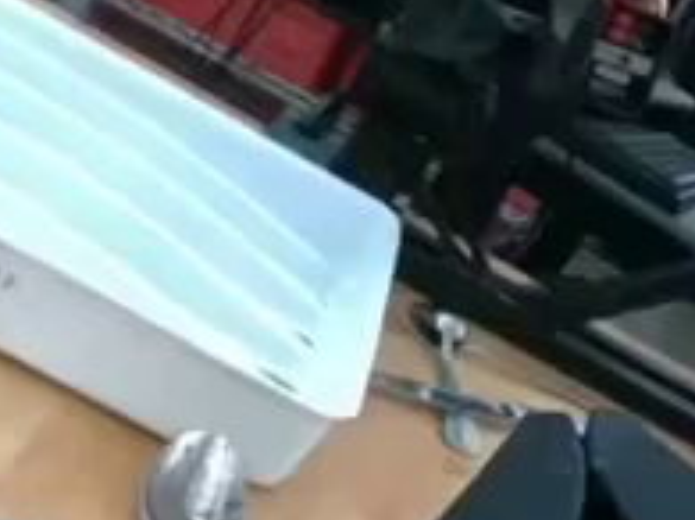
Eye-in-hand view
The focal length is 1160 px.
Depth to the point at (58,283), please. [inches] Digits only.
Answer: 17.0
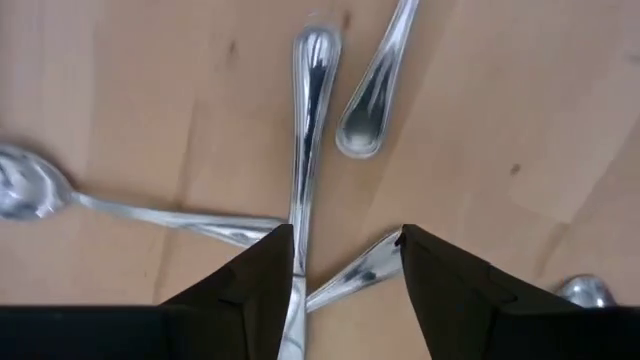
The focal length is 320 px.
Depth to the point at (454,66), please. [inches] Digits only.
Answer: 5.4
